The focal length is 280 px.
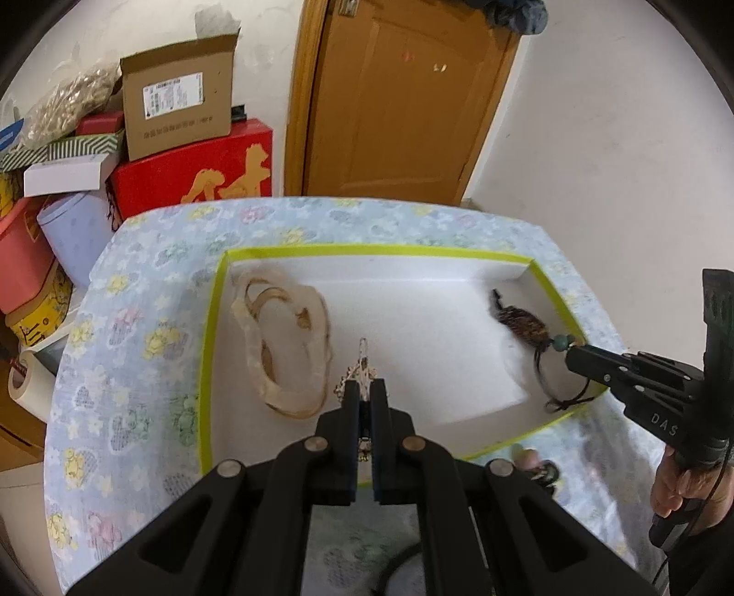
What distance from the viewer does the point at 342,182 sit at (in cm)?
90.7

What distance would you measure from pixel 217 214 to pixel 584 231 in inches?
48.75

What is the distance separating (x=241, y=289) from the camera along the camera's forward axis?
0.505ft

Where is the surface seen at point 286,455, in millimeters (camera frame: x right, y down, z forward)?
(-22, 40, 72)

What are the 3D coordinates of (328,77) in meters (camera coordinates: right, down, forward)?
(-0.097, -0.657, 0.572)

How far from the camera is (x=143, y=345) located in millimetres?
151

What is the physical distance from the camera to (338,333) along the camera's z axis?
0.618 ft

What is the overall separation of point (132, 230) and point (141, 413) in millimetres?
213

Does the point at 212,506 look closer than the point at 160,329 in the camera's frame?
Yes

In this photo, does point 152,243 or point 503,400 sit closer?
point 503,400

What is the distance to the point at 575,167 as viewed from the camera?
0.78 metres

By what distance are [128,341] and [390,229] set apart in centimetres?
25.8

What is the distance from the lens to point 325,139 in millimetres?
739

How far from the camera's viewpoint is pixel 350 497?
0.07 metres

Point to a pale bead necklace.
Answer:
(284, 348)

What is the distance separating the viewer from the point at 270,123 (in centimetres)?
64.0

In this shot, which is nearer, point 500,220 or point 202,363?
point 202,363

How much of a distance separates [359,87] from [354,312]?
80.2cm

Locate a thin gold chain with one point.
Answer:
[364,362]

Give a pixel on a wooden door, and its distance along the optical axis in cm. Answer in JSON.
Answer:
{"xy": [403, 101], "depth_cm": 73.8}
